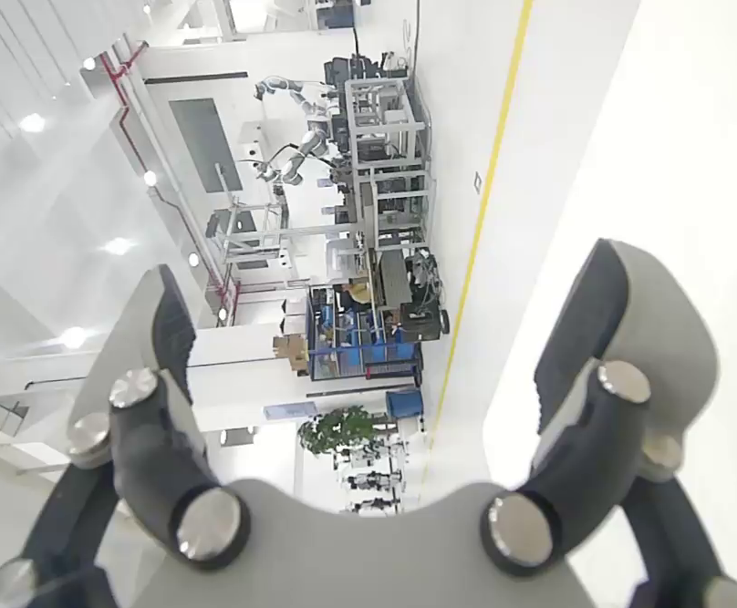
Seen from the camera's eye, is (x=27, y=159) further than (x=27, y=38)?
Yes

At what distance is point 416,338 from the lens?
15.080ft

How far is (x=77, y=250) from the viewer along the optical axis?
5.12 metres

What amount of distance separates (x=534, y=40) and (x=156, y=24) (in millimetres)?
6047

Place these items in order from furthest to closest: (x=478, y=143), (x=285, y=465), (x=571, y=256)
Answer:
(x=285, y=465) > (x=478, y=143) > (x=571, y=256)

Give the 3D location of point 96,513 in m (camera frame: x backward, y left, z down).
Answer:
(-0.081, 0.049, 0.037)

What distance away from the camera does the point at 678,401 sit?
8.0 cm

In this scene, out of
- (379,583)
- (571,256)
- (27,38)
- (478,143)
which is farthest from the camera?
(27,38)

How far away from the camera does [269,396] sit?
5.98 m

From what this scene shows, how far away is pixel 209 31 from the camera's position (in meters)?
5.29

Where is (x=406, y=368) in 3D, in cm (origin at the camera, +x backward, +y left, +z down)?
(-608.9, -54.2, 85.9)

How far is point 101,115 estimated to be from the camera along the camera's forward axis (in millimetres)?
4644

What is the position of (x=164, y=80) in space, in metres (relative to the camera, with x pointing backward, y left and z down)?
(-5.463, 2.996, -3.290)

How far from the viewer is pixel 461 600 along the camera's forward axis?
0.06 m

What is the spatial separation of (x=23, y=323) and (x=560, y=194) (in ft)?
19.29

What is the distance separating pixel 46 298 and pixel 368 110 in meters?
4.39

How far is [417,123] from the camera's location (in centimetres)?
368.4

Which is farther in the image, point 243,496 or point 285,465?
point 285,465

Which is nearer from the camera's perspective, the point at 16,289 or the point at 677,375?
the point at 677,375

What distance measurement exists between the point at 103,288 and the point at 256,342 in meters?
2.19

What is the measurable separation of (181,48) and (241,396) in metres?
4.97

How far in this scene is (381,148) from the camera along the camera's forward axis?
3.91m

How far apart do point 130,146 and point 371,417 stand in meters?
5.32
